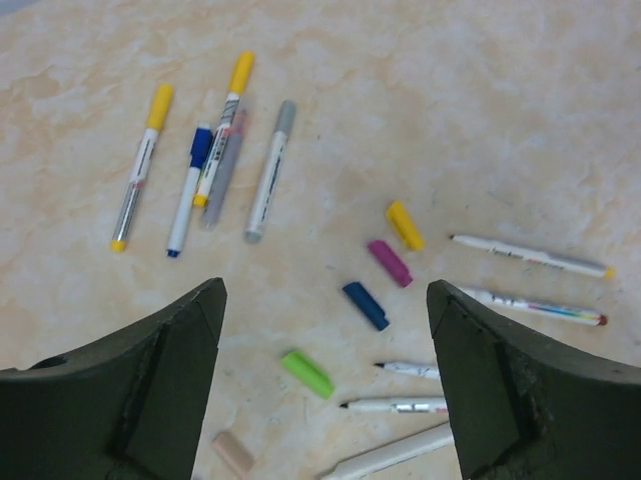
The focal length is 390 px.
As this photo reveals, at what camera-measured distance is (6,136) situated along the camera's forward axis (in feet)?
1.02

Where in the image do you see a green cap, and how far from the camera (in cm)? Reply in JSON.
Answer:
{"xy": [307, 373], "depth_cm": 27.1}

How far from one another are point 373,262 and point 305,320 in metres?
0.07

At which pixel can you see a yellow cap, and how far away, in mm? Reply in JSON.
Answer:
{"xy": [403, 225], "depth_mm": 302}

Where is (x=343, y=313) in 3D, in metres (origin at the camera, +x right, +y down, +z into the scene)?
(0.013, 0.054, 0.292)

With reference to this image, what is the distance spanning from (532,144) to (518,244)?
0.09 metres

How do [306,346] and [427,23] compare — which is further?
[427,23]

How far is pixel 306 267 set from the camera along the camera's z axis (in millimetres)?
299

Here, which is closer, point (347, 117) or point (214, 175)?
point (214, 175)

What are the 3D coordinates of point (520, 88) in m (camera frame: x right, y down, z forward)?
(0.177, -0.138, 0.352)

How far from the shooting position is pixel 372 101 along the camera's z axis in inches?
13.33

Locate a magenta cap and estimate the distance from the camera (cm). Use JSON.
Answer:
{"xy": [389, 262], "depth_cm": 29.5}

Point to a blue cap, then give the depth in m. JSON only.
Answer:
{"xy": [367, 305], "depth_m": 0.285}

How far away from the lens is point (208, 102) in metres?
0.33

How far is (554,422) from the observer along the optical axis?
0.217 ft

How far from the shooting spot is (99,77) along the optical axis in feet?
1.07

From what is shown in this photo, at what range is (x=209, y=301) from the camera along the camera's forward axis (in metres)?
0.13

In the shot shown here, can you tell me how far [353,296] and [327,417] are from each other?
8.7cm

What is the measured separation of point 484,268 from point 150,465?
0.28 metres

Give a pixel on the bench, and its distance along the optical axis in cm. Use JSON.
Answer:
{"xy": [481, 90], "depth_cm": 34.9}

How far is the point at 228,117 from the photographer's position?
0.32 metres

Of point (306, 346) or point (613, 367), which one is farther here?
point (306, 346)
